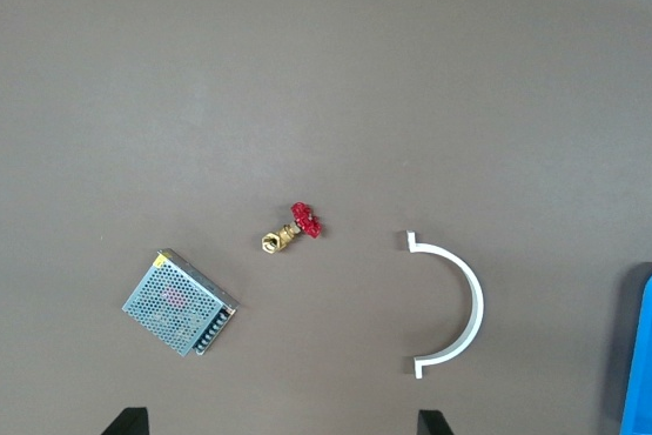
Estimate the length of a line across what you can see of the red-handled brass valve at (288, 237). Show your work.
Actual size ≈ 7.2 cm
Edges: (273, 253), (312, 214)
Size in the image = √((312 − 273)² + (253 − 214)²) = 55 px
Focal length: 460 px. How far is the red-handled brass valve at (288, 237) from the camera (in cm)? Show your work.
Distance from the camera = focal length × actual size / size in the image = 460 × 7.2 / 55 = 60.2 cm
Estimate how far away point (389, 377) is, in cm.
64.2
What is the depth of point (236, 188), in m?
0.622
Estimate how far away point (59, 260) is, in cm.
66.3
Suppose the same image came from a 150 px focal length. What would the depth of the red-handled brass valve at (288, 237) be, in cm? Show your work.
Distance from the camera = focal length × actual size / size in the image = 150 × 7.2 / 55 = 19.6 cm
